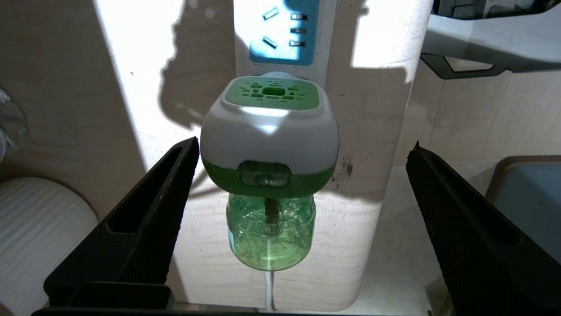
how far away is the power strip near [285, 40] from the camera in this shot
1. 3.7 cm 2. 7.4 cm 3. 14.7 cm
3.

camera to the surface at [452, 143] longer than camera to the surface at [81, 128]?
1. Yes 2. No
1.

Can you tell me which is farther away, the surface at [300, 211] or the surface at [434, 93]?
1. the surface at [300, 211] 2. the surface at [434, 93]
2.

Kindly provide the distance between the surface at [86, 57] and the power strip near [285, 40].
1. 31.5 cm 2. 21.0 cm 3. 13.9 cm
3.

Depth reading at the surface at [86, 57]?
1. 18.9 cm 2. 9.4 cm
1.

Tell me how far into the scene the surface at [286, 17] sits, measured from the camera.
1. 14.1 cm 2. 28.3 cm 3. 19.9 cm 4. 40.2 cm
1.

